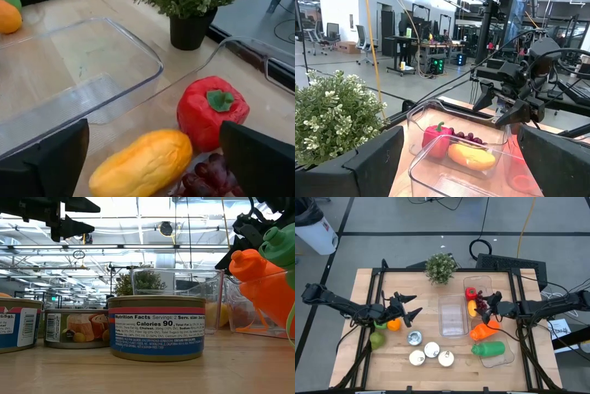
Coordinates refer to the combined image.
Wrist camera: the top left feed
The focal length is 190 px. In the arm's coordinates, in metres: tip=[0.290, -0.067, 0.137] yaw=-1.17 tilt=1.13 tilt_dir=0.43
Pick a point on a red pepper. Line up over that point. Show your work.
Red pepper: pixel (213, 111)
Where the gripper would land: (152, 181)
Error right in the picture ≈ 0.065 m
Error up in the picture ≈ 0.059 m
Picture right, in the arm's axes = (cos(yaw), sin(yaw)) = (cos(-1.17), sin(-1.17)) = (0.390, -0.921)
Picture up, in the arm's axes = (-sin(yaw), cos(yaw)) = (0.921, 0.390)
Move = error right × picture right + error up × picture up = 0.065 × (0.390, -0.921) + 0.059 × (0.921, 0.390) = (0.080, -0.037) m
New position = tip + move = (0.290, -0.067) + (0.080, -0.037) = (0.370, -0.104) m
Distance to move = √(0.080² + (-0.037)²) = 0.088 m
Lined up before the move (within 0.02 m)? 0.088 ≥ 0.02, so no
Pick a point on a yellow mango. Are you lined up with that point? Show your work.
Yellow mango: pixel (143, 162)
Where the gripper would land: (152, 181)
Error right in the picture ≈ -0.008 m
Error up in the picture ≈ 0.015 m
Picture right, in the arm's axes = (cos(yaw), sin(yaw)) = (cos(-1.17), sin(-1.17)) = (0.390, -0.921)
Picture up, in the arm's axes = (-sin(yaw), cos(yaw)) = (0.921, 0.390)
Move = error right × picture right + error up × picture up = -0.008 × (0.390, -0.921) + 0.015 × (0.921, 0.390) = (0.011, 0.013) m
New position = tip + move = (0.290, -0.067) + (0.011, 0.013) = (0.301, -0.054) m
Distance to move = √(0.011² + 0.013²) = 0.017 m
Lined up (within 0.02 m)? 0.017 < 0.02, so yes
